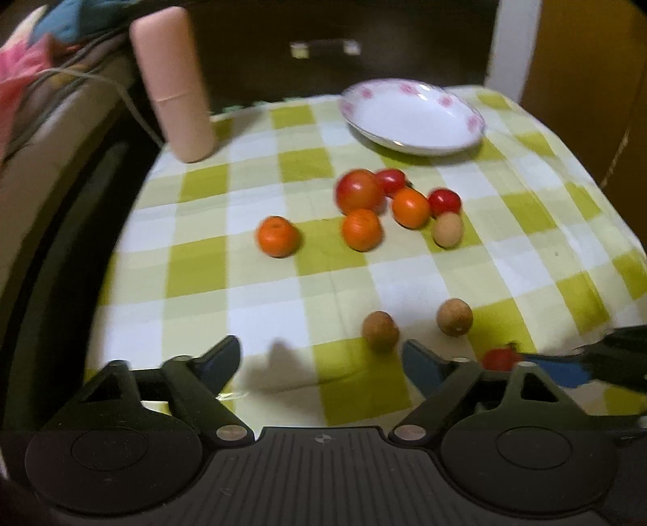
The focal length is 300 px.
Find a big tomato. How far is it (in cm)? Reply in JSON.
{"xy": [358, 191], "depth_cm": 23.8}
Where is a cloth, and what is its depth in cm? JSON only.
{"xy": [526, 251], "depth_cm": 23.8}
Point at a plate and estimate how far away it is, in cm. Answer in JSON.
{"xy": [413, 117], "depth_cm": 35.0}
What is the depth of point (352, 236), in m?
0.23
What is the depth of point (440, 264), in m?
0.23
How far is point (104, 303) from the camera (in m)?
0.21
